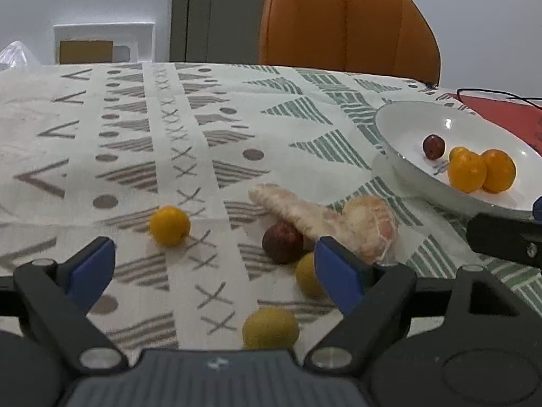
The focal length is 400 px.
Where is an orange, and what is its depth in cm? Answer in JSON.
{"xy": [500, 165], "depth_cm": 29.8}
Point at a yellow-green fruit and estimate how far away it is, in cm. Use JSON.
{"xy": [271, 327], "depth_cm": 16.9}
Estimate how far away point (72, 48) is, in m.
1.603
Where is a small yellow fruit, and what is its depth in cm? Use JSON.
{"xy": [168, 224], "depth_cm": 23.8}
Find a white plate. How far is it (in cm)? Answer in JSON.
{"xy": [404, 124], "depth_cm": 38.4}
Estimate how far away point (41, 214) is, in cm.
25.6
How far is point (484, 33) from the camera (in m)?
0.972
